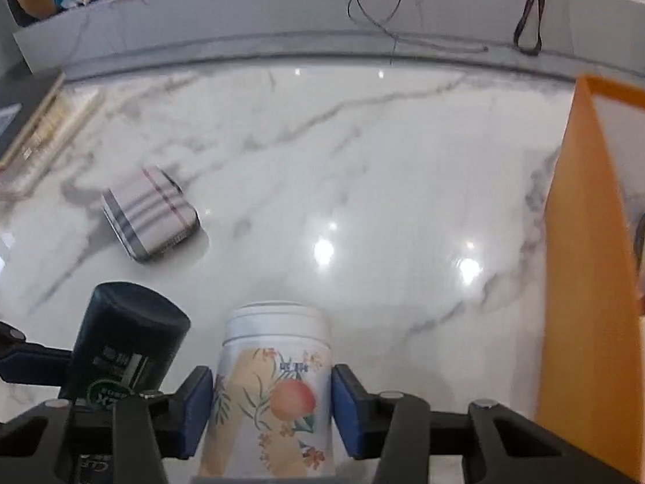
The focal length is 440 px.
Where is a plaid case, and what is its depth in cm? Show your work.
Position in the image: (151, 212)
Edges: (114, 233), (181, 191)
Span in pixels = sqrt((181 - 114)^2 + (233 - 191)^2) = 79 px
Real span ≈ 6.5 cm
Distance = focal length * real span / span in pixels = 440 * 6.5 / 79 = 36.2 cm
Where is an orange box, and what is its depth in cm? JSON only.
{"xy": [585, 300], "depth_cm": 16.5}
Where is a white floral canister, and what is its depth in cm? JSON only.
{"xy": [274, 381], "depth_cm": 13.3}
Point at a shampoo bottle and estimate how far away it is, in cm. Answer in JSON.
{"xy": [124, 344], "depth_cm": 15.5}
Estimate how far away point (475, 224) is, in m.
0.29
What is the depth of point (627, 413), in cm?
9.7
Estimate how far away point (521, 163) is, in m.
0.32
